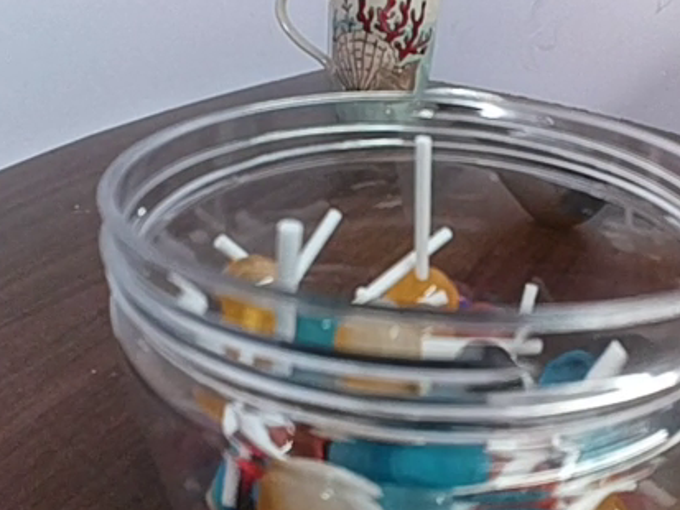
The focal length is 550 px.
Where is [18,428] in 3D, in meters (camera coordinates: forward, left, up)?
(0.156, 0.107, -0.054)

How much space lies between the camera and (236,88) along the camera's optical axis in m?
0.610

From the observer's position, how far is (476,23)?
64.0 centimetres

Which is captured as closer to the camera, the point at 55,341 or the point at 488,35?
the point at 55,341

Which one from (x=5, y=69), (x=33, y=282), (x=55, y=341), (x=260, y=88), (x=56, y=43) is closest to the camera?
(x=55, y=341)

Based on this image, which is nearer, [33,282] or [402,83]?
[33,282]

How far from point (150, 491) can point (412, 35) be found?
363 millimetres

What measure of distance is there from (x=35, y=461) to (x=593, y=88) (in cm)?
64.8

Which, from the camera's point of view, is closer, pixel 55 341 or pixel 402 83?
pixel 55 341

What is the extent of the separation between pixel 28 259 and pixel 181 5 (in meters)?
0.359

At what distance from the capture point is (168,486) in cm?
13.5

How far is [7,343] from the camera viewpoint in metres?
0.196

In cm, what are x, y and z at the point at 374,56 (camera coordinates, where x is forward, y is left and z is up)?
(40.3, -2.3, 15.1)

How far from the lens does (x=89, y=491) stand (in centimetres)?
13.6

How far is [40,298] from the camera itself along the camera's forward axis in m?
0.224

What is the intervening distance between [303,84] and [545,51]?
29.0cm

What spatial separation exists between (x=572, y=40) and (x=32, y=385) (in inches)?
24.92

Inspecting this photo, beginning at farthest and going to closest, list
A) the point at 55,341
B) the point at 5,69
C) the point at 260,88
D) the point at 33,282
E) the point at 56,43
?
1. the point at 260,88
2. the point at 56,43
3. the point at 5,69
4. the point at 33,282
5. the point at 55,341

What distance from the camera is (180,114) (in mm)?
512

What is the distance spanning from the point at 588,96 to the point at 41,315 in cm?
60.9

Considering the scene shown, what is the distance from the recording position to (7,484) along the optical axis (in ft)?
0.447

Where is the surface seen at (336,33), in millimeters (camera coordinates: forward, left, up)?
(413, 6, 173)

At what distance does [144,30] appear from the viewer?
1.597 ft
